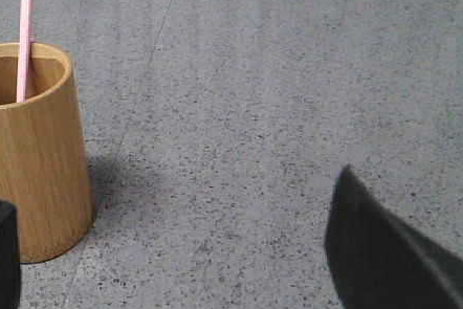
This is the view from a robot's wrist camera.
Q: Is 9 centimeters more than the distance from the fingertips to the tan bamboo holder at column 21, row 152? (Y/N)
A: N
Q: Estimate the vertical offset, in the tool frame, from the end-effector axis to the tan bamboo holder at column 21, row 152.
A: 7.0 centimeters down
